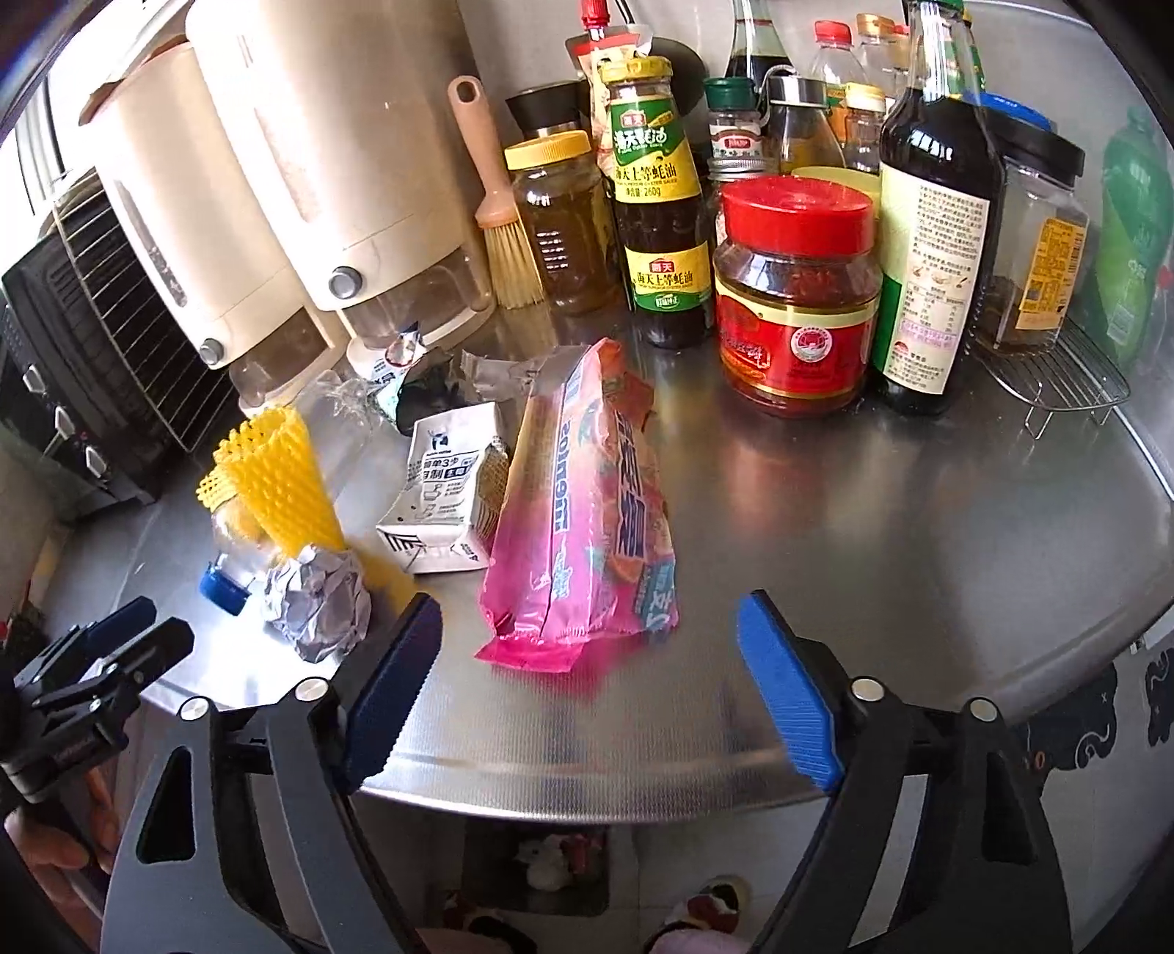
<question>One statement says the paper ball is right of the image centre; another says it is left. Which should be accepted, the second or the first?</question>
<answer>The second.</answer>
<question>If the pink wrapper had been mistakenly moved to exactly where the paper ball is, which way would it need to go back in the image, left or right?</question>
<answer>Right.</answer>
